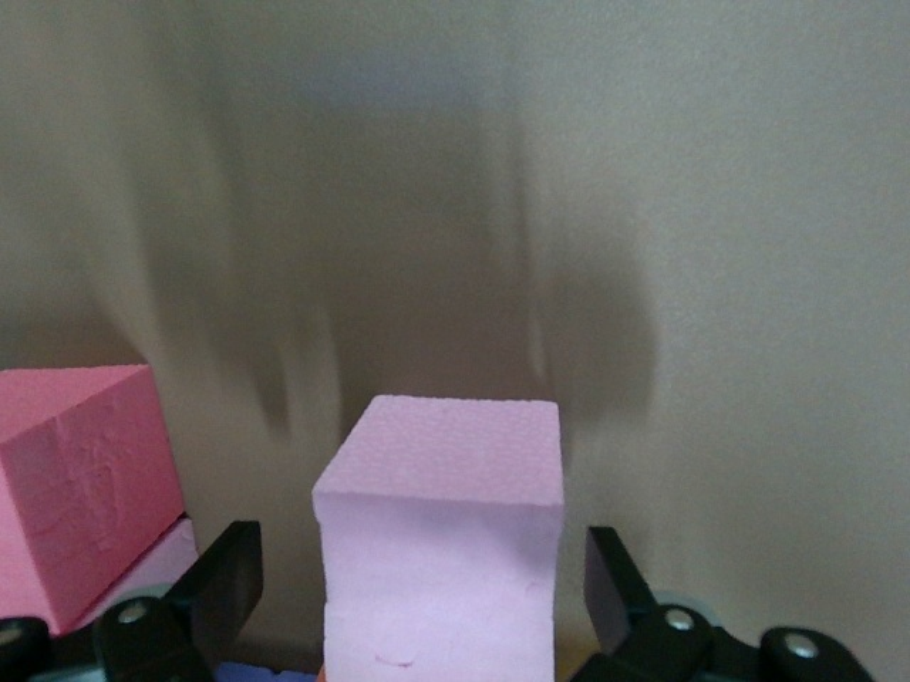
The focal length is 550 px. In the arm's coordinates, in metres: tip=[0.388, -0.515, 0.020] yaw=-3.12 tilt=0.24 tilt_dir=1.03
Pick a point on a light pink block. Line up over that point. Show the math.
Light pink block: pixel (437, 500)
Where the gripper would land: (424, 555)
Gap right in the image ≈ 0.010 m
Gap up in the image ≈ 0.039 m
Image right, in the arm's axes = (cos(yaw), sin(yaw)) = (cos(-3.12), sin(-3.12)) = (-1.000, -0.022)
Image up, in the arm's axes = (-sin(yaw), cos(yaw)) = (0.022, -1.000)
Move = gap right · image right + gap up · image up = 0.010 · (-1.000, -0.022) + 0.039 · (0.022, -1.000) = (-0.009, -0.039) m
Goal = tip + move = (0.388, -0.515) + (-0.009, -0.039) = (0.379, -0.554) m
Distance to move = √((-0.009)² + (-0.039)²) = 0.040 m
Already lined up (within 0.02 m)? 0.040 ≥ 0.02, so no
